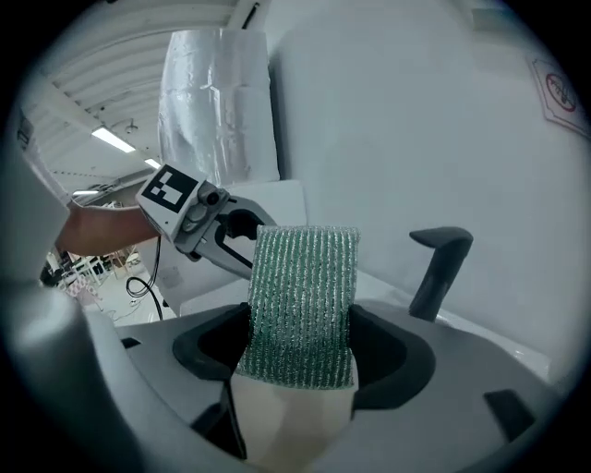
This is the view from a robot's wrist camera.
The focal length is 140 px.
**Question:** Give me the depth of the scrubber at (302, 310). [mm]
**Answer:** 83

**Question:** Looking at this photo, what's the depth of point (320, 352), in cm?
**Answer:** 7.2

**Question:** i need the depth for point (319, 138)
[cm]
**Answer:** 34.5

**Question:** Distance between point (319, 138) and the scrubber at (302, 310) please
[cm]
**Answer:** 42.2

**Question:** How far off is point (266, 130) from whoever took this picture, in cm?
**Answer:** 40.1

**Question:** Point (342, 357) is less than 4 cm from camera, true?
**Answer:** Nope.

